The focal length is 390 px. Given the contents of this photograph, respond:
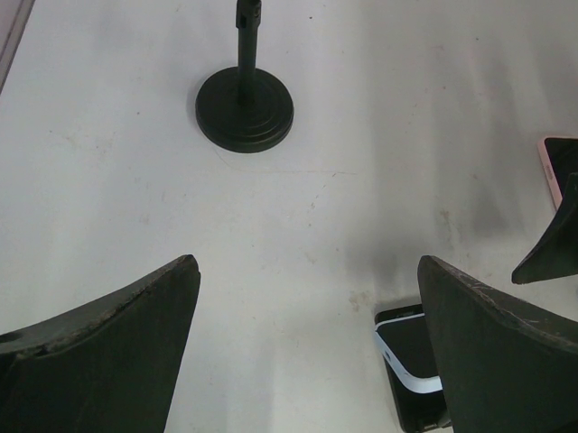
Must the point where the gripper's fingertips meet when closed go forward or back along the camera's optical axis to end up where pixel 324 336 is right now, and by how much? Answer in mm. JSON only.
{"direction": "forward", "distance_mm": 229}

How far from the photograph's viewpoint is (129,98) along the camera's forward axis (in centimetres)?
45.0

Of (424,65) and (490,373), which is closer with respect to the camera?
(490,373)

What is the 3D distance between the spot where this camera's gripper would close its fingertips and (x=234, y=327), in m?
0.246

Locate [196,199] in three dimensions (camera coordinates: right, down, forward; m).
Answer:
(-0.097, -0.018, 0.414)

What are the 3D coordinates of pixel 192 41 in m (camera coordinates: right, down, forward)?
(-0.120, -0.220, 0.491)

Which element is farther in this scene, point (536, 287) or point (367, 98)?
point (367, 98)

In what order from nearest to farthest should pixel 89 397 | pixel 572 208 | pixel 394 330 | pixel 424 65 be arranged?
pixel 89 397 < pixel 394 330 < pixel 572 208 < pixel 424 65

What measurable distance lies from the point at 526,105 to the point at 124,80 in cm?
52.5

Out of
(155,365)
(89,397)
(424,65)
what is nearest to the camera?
(89,397)

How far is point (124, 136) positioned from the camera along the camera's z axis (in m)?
0.432

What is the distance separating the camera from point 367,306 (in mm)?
393

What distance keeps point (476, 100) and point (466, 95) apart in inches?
0.60

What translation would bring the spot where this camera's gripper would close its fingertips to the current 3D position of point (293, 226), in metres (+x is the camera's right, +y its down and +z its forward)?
(0.000, -0.007, 0.267)

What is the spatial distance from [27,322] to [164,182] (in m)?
0.176

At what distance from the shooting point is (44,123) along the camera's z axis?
1.400 ft

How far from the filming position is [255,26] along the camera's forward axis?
1.112ft

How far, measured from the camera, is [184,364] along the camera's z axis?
356 millimetres

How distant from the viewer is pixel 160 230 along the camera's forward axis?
39.8 centimetres

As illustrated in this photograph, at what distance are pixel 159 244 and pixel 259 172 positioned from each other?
0.130 metres

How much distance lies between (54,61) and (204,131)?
0.194 meters

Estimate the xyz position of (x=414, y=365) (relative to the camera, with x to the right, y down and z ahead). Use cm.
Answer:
(9.0, 10.7, 27.2)

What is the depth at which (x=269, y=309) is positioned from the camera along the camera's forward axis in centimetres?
38.2

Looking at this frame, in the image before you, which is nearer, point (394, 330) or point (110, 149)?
point (394, 330)

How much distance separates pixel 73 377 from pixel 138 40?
1.629 ft

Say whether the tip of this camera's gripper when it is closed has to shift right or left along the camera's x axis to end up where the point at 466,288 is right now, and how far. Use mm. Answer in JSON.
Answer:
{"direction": "right", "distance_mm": 42}

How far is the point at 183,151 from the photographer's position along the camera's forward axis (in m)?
0.434
